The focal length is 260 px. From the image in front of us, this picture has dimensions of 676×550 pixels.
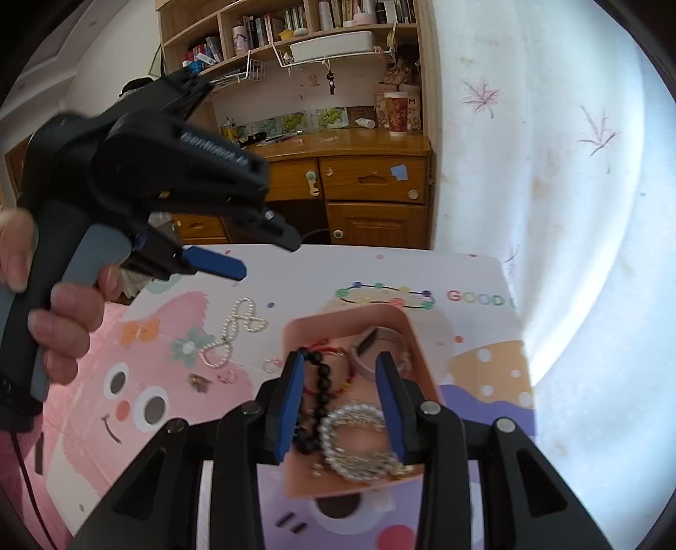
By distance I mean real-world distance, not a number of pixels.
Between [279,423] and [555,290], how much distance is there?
0.917 feet

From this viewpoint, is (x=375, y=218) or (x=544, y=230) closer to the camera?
(x=544, y=230)

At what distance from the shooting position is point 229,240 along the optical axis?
108.7 centimetres

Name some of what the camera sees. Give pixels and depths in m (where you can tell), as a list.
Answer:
- wooden desk [372,178]: 0.735 m
- flower-bead necklace [387,295]
- pearl necklace [229,334]
- pink-banded watch [368,341]: 0.268 m
- small charm [200,382]: 0.269 m
- pale floral curtain [549,169]

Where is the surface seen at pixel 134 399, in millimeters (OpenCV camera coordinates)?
(-284, 149, 250)

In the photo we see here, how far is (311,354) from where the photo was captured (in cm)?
25.5

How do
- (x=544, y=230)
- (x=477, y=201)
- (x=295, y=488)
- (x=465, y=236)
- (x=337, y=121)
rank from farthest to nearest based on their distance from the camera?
(x=337, y=121) > (x=465, y=236) > (x=477, y=201) > (x=544, y=230) > (x=295, y=488)

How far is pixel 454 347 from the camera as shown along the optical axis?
26.6 centimetres

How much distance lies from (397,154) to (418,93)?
1.556 feet

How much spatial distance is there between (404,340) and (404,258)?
0.166 meters

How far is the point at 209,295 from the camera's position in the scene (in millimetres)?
385

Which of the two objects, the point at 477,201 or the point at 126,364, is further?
the point at 477,201

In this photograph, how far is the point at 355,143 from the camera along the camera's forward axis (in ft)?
2.444

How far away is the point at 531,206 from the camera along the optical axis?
210mm

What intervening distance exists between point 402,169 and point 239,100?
1063mm

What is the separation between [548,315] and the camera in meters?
0.209

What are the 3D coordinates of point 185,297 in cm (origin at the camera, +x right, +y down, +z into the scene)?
(-26.5, 1.0, 38.9)

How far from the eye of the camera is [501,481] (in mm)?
43
